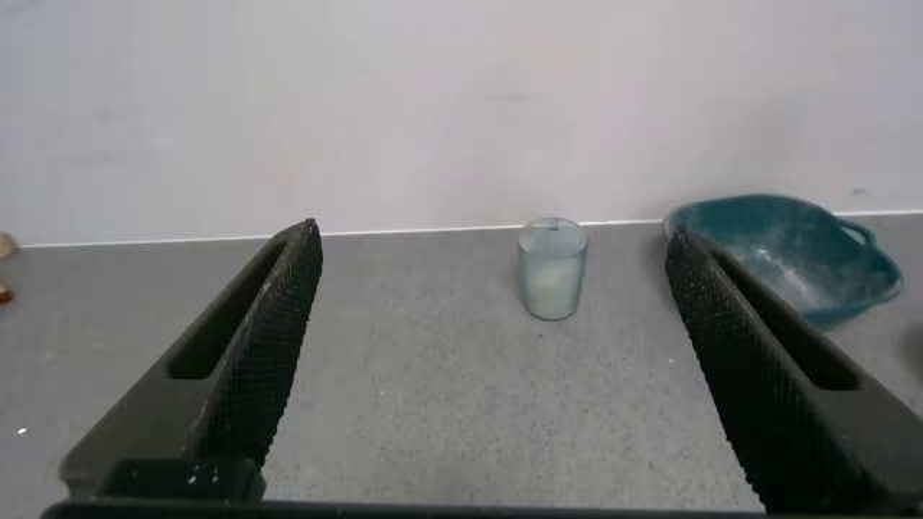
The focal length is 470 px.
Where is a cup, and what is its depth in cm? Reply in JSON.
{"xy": [553, 267], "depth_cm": 53.6}
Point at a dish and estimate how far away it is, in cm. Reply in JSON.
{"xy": [786, 255], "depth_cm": 60.7}
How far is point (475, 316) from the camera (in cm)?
62.1
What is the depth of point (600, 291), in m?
0.63
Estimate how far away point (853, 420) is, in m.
0.07
